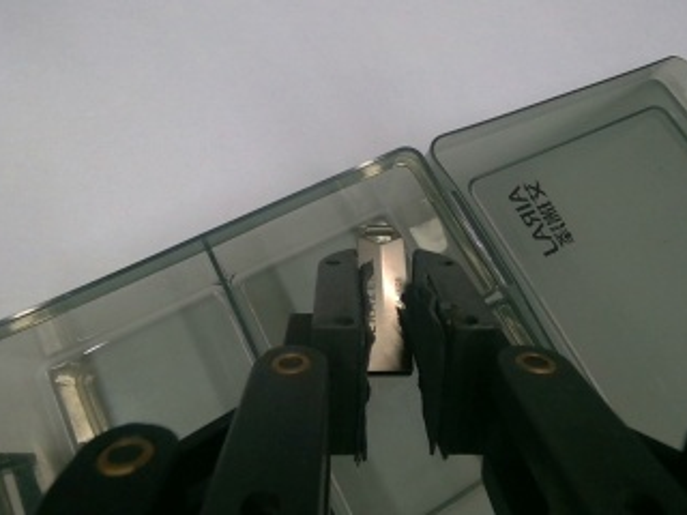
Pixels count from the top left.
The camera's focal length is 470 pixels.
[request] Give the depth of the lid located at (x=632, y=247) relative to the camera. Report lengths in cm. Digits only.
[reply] 16.6
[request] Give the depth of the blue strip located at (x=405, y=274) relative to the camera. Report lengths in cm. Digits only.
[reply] No blue strip visible
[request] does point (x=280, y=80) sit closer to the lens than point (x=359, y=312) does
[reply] No
